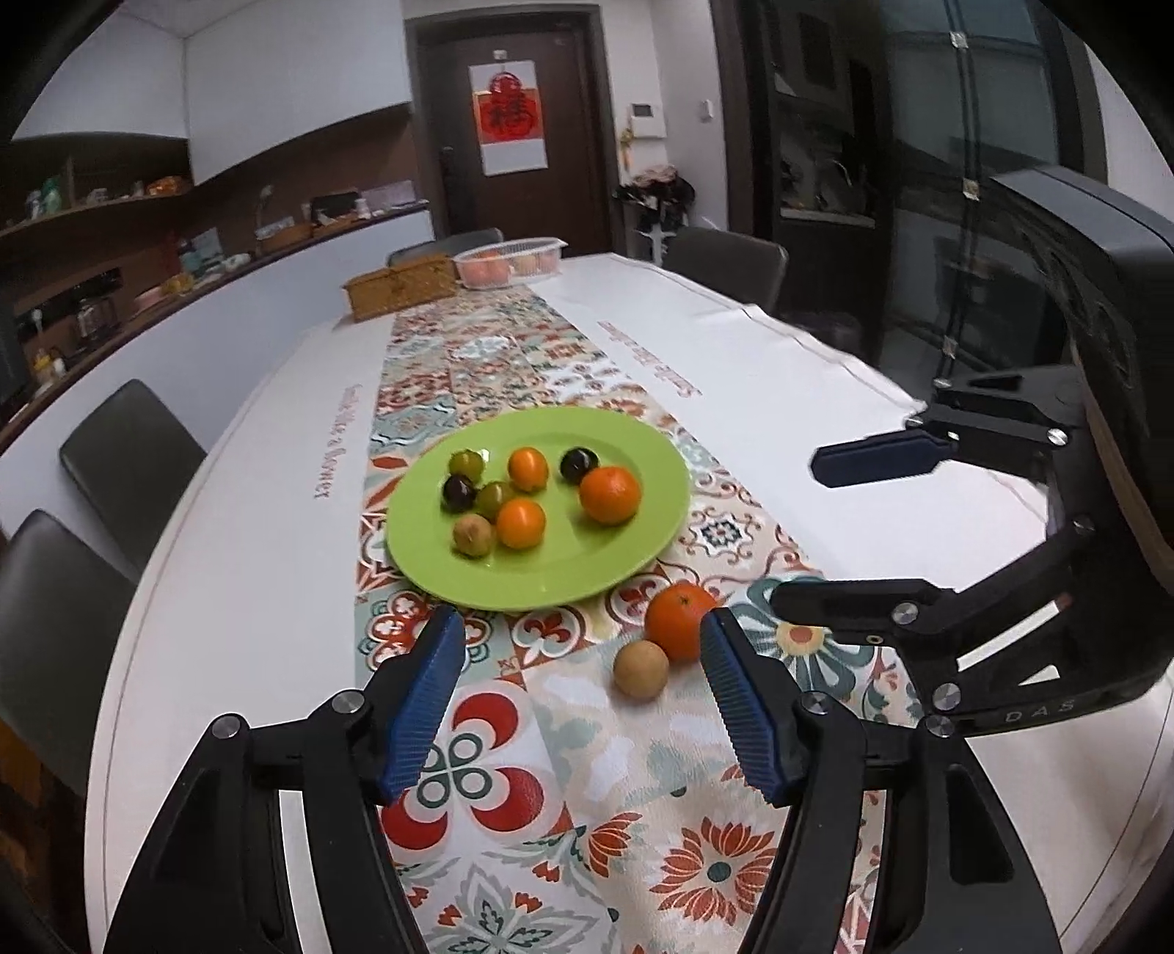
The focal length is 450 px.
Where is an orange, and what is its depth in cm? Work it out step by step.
Location: (609, 492)
Opposite edges: (588, 472), (632, 516)
Size in the image = √((632 − 588)² + (516 − 472)²) = 62 px
Actual size ≈ 4.0 cm
Distance from the camera = focal length × actual size ÷ size in the image = 450 × 4.0 ÷ 62 = 29.0 cm
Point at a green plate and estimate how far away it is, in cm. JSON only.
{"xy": [580, 558], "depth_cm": 27.7}
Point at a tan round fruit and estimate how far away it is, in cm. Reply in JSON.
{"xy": [642, 664], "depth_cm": 20.2}
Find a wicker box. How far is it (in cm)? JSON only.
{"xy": [425, 279], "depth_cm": 89.4}
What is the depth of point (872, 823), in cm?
13.6
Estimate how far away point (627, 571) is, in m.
0.250
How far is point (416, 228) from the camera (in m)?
1.581
